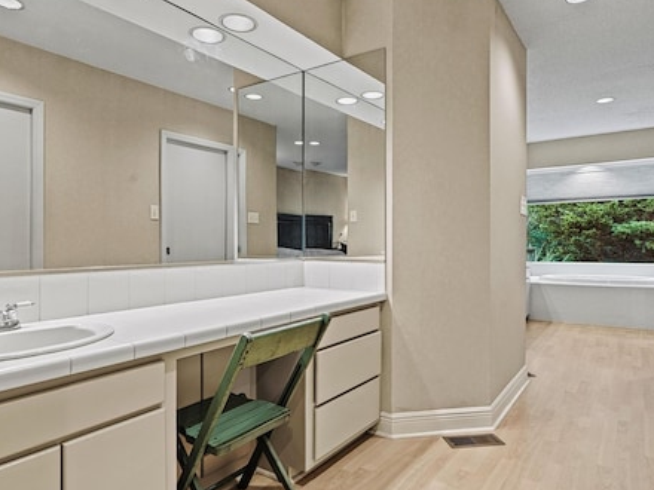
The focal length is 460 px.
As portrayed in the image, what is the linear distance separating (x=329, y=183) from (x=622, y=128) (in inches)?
184

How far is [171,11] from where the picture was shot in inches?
84.4

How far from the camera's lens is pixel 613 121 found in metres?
5.32

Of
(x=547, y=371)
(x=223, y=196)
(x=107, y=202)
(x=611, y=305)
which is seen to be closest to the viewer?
(x=107, y=202)

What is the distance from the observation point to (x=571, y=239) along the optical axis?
6.60 metres

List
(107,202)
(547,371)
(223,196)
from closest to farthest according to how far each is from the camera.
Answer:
(107,202), (223,196), (547,371)

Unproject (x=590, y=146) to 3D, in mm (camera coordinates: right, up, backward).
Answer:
(3549, 1326, -6011)

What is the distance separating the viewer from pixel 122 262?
2.00 metres

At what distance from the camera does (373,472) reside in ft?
7.02

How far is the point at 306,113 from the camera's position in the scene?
3.00 m

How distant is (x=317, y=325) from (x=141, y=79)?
1.36m

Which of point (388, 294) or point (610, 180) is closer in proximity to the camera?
point (388, 294)

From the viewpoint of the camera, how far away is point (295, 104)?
2.96m

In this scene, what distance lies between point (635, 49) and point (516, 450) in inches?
122

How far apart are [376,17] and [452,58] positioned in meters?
0.49

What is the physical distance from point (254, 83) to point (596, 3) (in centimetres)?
215

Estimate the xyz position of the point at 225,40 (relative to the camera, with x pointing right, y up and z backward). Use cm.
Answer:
(-52, 105, -242)

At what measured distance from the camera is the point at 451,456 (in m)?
2.29

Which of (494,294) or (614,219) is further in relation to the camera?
(614,219)

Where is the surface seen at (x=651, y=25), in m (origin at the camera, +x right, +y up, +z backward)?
(2.21, 1.49, -3.03)

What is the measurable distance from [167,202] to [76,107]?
525 millimetres

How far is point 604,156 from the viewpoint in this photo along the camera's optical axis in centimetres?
591

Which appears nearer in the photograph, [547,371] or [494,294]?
[494,294]
